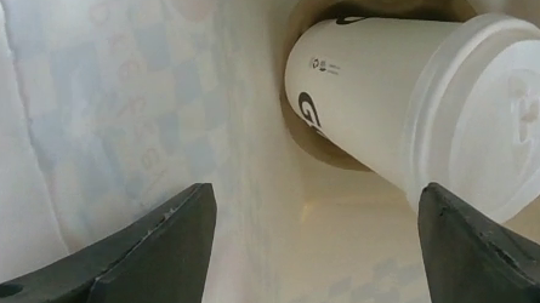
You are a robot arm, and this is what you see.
the white-lidded cup near (442, 99) lateral side vs the fingertips	Right.
jaw tips to the white-lidded cup near (442, 99) forward along the gripper's axis	0.04 m.
